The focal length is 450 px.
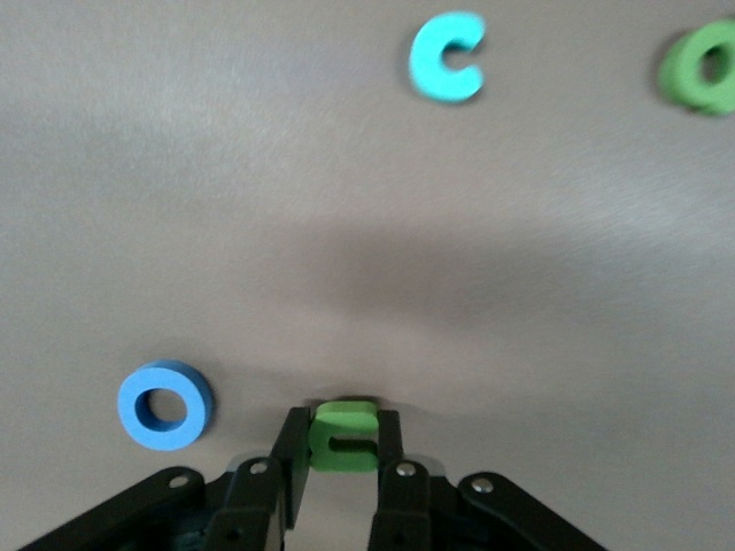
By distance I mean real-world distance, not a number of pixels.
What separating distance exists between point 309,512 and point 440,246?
0.379 ft

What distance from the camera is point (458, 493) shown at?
0.112 m

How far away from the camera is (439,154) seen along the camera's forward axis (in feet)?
0.485

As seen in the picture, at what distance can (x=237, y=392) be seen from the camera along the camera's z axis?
16.4 centimetres

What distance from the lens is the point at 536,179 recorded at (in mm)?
149

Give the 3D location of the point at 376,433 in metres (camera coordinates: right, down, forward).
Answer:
(0.002, 0.052, 0.152)

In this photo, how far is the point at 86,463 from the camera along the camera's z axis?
0.557ft

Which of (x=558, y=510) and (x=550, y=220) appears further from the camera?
(x=558, y=510)

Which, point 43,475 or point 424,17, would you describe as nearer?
point 424,17

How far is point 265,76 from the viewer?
14.3cm

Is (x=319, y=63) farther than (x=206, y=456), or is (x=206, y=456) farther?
(x=206, y=456)

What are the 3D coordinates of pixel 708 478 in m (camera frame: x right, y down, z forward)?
(0.130, 0.076, 0.171)

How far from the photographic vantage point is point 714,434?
16.7 cm

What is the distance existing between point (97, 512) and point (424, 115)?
0.140m

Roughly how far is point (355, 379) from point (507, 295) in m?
0.062

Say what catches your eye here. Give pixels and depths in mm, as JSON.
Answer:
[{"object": "green letter", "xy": [345, 434], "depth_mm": 152}]

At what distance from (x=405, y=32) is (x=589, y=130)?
6.8cm

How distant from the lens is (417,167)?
14.9 cm
